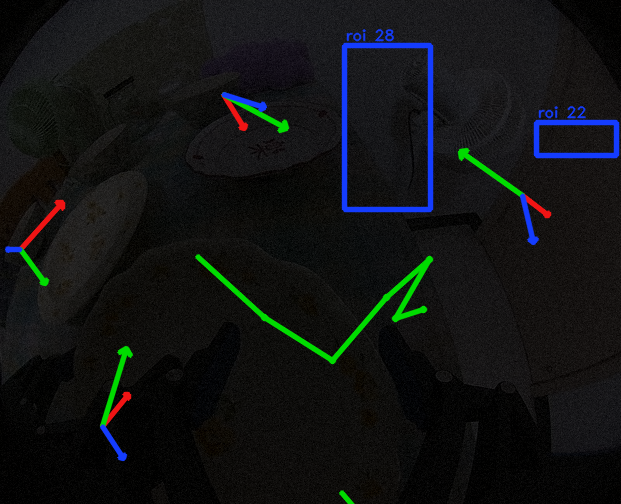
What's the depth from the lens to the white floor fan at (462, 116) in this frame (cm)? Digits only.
34.8
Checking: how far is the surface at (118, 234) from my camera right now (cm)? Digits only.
16.5
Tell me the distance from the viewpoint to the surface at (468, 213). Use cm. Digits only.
98.0
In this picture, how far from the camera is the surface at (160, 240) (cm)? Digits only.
19.7
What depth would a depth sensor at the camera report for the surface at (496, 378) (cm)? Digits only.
69.3
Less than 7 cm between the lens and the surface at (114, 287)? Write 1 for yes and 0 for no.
0
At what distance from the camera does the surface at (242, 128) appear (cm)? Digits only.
27.0
